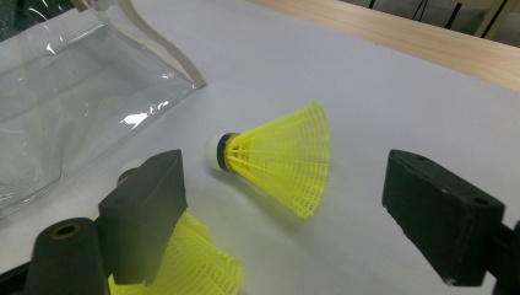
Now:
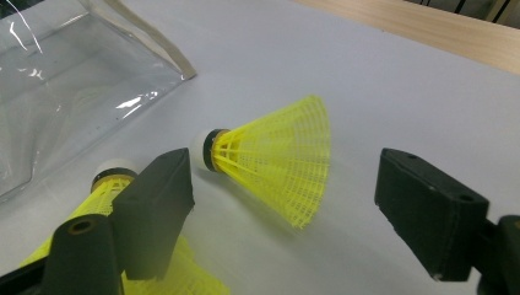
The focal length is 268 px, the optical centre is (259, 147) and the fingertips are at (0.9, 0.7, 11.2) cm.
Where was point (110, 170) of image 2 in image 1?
[132, 170]
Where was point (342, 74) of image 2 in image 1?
[341, 83]
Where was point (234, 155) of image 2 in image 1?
[246, 156]
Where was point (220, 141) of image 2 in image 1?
[232, 144]
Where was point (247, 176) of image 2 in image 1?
[256, 175]
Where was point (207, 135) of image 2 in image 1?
[220, 139]
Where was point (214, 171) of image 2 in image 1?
[226, 171]
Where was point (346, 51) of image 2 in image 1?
[343, 62]
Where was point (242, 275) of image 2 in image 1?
[252, 262]
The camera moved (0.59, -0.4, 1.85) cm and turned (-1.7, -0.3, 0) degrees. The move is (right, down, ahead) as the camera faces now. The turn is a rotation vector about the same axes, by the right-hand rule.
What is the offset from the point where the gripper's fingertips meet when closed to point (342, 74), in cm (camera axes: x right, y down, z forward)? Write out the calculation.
Match in image 1: (341, 83)
Lens distortion: small
Without the rotation = (341, 83) rotated by (1.7, 0.3, 0) degrees = (343, 74)
Shift in x = 343 - 342 = 1 px, too small to triangulate
Depth by eye ≈ 21.4 cm
Right of the camera = (x - centre x) * depth / focal length = (342 - 259) * 21.4 / 268 = 6.6 cm
Down from the camera = (y - centre y) * depth / focal length = (74 - 147) * 21.4 / 268 = -5.8 cm
Offset = (right, down, depth) - fingertips = (6.6, -5.8, 21.4) - (0.9, 0.7, 11.2) = (5.7, -6.5, 10.2) cm
Would closing now pinch that exact spot? no
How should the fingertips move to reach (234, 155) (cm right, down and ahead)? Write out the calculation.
Match in image 1: (246, 156)
Lens distortion: small
Without the rotation = (246, 156) rotated by (1.7, 0.3, 0) degrees = (247, 148)
Shift in x = 247 - 234 = 13 px
Pixels from centre = 247 - 259 = -12 px
Depth = (focal length * move right - pixels from centre * move ahead) / shift = (268 * 0.59 - (-12) * 1.85) / 13 = (158.12 - (-22.2)) / 13 = 180.32 / 13 = 13.9 cm
Right of the camera = (x - centre x) * depth / focal length = (234 - 259) * 13.9 / 268 = -1.3 cm
Down from the camera = (y - centre y) * depth / focal length = (155 - 147) * 13.9 / 268 = 0.4 cm
Offset = (right, down, depth) - fingertips = (-1.3, 0.4, 13.9) - (0.9, 0.7, 11.2) = (-2.2, -0.3, 2.7) cm
Would closing now pinch that exact spot? no
